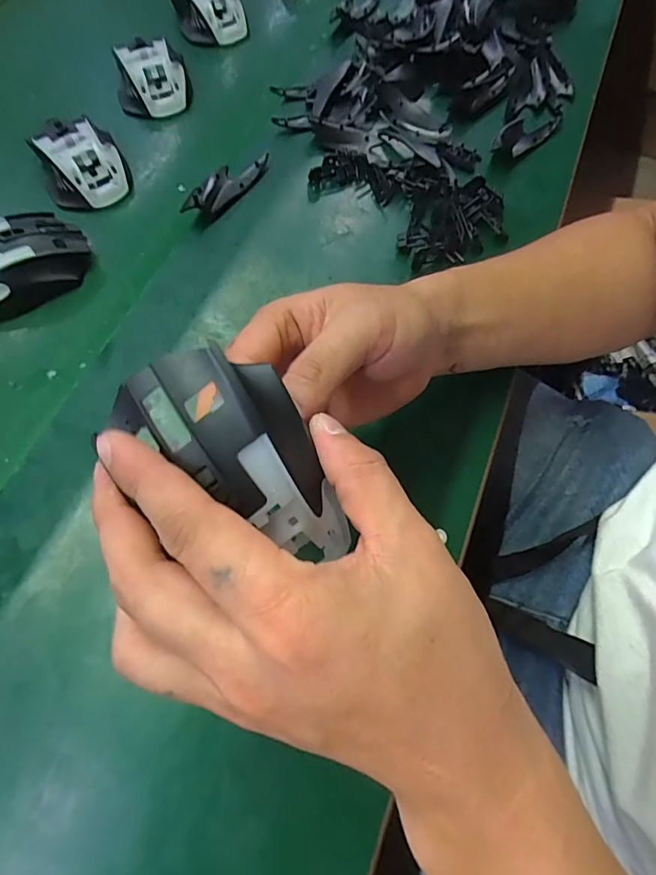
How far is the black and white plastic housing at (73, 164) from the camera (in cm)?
42.6
